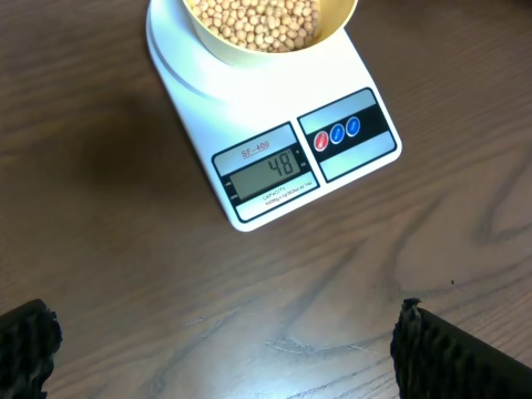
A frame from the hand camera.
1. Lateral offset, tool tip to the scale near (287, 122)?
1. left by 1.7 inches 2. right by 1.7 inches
2
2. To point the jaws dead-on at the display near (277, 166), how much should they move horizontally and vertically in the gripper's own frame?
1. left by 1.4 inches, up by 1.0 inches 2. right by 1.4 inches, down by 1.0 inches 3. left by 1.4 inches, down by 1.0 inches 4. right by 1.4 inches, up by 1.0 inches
2
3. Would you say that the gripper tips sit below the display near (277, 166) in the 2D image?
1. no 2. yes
2
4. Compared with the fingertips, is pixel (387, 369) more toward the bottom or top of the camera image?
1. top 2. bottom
2
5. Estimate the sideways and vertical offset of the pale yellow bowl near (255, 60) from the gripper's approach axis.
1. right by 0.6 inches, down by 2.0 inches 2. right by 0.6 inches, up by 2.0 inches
2
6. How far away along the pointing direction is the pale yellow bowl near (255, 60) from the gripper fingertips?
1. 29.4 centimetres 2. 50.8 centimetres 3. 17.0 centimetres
3
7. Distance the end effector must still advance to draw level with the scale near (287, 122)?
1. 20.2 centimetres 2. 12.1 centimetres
1
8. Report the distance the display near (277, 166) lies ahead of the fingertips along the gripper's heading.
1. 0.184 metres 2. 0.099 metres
1
